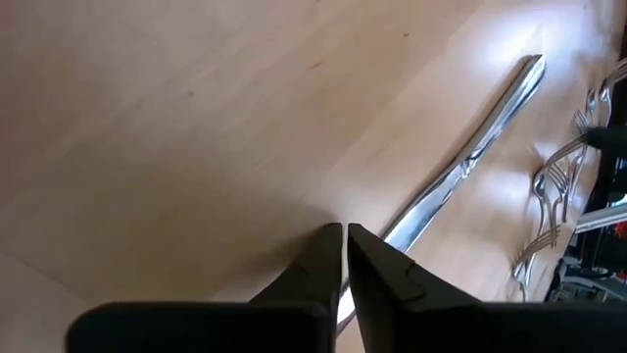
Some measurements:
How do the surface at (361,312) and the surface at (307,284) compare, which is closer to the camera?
surface at (307,284)
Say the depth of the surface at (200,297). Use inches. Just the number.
2.8
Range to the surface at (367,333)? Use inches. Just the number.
3.2
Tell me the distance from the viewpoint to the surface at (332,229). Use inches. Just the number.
3.7
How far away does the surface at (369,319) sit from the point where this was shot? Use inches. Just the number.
3.0
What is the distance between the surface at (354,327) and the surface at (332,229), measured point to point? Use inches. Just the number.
1.7
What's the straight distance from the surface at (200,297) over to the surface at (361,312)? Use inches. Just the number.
1.6
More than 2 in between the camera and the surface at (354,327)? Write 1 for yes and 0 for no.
1
